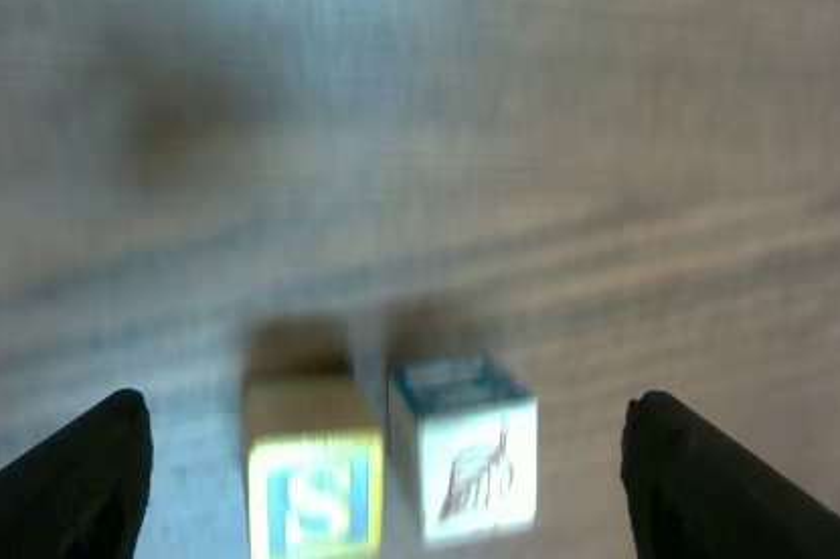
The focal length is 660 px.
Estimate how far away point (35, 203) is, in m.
0.147
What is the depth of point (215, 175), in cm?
15.5
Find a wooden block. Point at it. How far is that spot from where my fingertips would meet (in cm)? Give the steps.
Where the fingertips would meet: at (376, 428), depth ≈ 9.5 cm
Wooden block: at (314, 448), depth ≈ 13.9 cm
Forward = object depth - fingertip depth = 13.9 - 9.5 = 4.4 cm
Right of the fingertips ≈ -1.3 cm
Down from the fingertips ≈ 2.0 cm
Distance = sqrt(forward^2 + right^2 + down^2) = sqrt(4.4^2 + (-1.3)^2 + 2.0^2) = 5.0 cm
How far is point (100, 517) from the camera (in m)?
0.080
